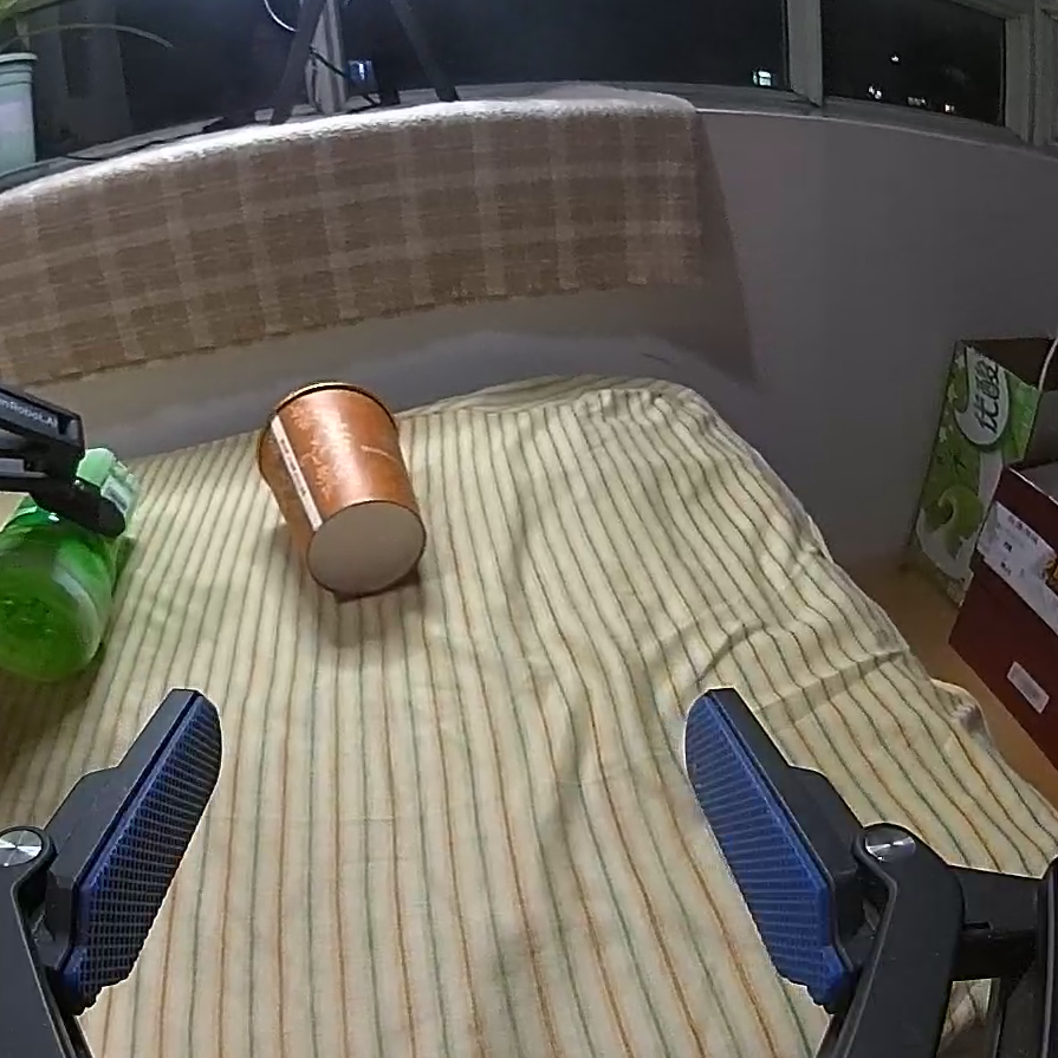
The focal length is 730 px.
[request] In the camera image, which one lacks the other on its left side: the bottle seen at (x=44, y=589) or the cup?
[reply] the bottle
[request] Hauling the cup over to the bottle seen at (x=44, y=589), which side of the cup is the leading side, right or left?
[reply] left
